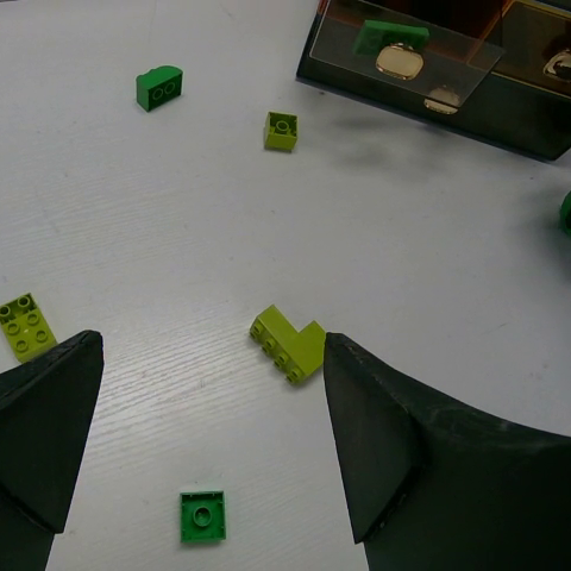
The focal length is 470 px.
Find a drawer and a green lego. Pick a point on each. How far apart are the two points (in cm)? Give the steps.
Drawer: at (420, 56), depth ≈ 40.1 cm
Green lego: at (26, 330), depth ≈ 36.5 cm
Gap across the image ≈ 40.0 cm
Depth gap = 40.1 - 36.5 = 3.6 cm
Total distance = √(gap across the image² + depth gap²) = √(40.0² + 3.6²) = 40.2 cm
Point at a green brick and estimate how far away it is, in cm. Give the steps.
Pixel: (204, 508)
Edge pixels: (181, 517), (224, 516)
Span in pixels = √((224 - 181)² + (517 - 516)²) = 43 px
True span ≈ 3.1 cm
Distance = focal length × true span / span in pixels = 470 × 3.1 / 43 = 33.9 cm
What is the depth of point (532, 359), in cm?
44.3
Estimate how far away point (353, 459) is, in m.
0.113
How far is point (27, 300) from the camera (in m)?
0.373
